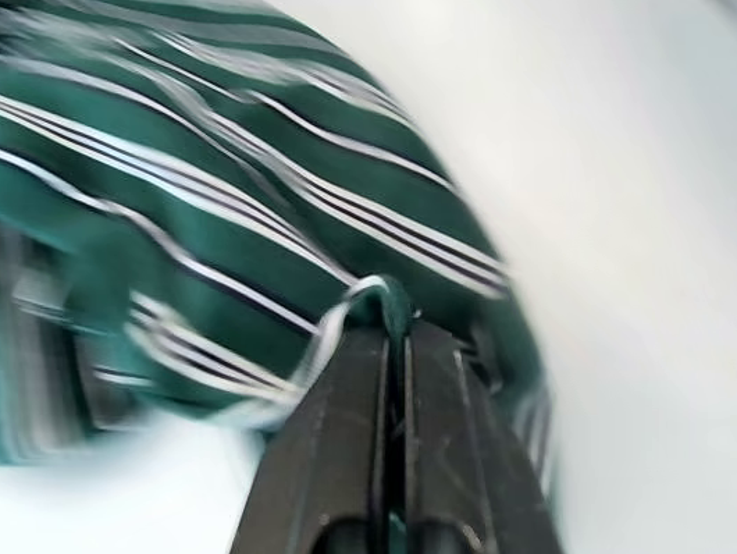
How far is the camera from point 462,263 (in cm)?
9.9

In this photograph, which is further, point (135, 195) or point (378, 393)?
point (135, 195)

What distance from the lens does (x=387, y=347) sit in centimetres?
7.2

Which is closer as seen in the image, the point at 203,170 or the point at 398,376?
the point at 398,376

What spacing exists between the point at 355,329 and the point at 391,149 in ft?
0.20

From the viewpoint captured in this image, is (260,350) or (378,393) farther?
(260,350)

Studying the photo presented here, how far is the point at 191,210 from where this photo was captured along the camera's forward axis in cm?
11.2

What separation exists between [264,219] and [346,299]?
0.113 feet

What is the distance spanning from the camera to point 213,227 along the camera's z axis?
10.8cm

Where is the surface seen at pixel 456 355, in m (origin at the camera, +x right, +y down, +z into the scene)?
(0.015, 0.013, 0.069)

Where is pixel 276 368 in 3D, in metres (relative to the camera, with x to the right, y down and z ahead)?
(-0.020, 0.020, 0.093)

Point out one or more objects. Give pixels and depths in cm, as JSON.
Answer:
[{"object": "T-shirt", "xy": [209, 217], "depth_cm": 11.0}]

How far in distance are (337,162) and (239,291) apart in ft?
0.15

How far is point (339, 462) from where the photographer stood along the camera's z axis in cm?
5.5

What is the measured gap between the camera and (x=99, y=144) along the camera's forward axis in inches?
4.97

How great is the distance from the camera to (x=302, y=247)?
0.345 ft

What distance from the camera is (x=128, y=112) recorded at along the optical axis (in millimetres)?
131

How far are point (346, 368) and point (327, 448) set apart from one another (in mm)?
14
